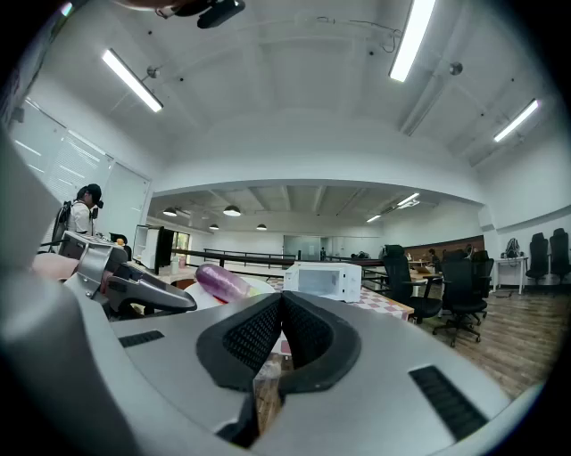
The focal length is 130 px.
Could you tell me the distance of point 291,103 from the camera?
192.6 centimetres

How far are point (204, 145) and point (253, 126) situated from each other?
102.4 centimetres

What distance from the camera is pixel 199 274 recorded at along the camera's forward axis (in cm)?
20.7

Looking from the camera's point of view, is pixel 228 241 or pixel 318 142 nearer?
pixel 318 142

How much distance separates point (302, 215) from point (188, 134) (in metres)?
5.00

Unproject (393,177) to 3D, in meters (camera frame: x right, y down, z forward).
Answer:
(1.763, -0.756, 1.759)

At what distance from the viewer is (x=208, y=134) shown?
2168 millimetres

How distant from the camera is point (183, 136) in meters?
2.25

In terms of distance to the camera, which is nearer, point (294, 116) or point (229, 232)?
point (294, 116)

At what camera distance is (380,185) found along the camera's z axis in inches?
71.88

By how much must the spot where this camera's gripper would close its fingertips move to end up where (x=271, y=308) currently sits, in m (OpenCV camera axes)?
(-0.002, 0.008, -0.018)

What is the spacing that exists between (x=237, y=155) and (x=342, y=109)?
2.07 m

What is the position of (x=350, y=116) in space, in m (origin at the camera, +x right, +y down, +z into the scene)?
(1.183, -1.957, 1.899)

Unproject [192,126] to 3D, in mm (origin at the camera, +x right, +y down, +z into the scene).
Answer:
(-1923, -2040, 2114)

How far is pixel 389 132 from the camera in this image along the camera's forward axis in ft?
6.06

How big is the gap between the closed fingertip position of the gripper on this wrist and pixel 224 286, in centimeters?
12.6

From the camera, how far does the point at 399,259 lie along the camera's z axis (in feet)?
4.48

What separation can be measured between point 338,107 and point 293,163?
1.48 m

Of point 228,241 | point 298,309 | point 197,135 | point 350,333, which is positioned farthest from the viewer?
point 228,241

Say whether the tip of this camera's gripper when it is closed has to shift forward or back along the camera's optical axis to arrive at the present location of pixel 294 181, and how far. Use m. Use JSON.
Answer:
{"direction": "forward", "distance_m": 1.850}

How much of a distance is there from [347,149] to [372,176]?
59.1 cm

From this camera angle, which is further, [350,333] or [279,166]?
[279,166]

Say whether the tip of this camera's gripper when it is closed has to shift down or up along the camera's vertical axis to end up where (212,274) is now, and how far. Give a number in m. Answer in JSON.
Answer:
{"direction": "down", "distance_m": 0.031}

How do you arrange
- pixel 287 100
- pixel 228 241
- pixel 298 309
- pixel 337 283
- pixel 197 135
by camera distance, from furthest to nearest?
pixel 228 241 → pixel 197 135 → pixel 287 100 → pixel 337 283 → pixel 298 309

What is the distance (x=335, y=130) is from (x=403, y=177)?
4.551 feet

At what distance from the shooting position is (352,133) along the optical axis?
6.200 ft

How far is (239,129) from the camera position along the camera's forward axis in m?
2.08
